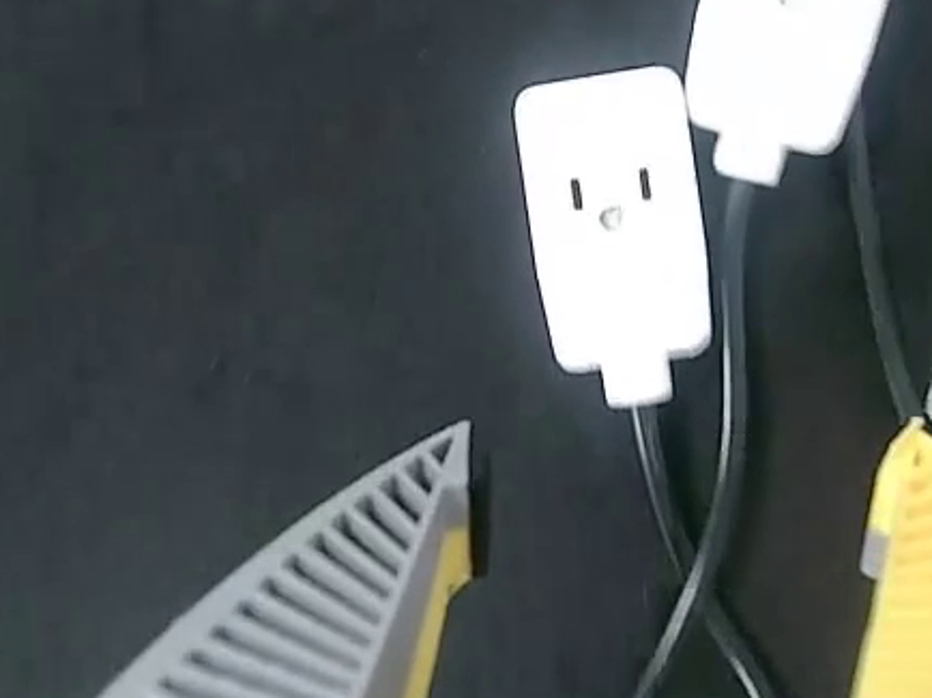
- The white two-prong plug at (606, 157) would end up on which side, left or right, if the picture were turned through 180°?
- left
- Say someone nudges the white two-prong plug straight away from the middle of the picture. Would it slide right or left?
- right
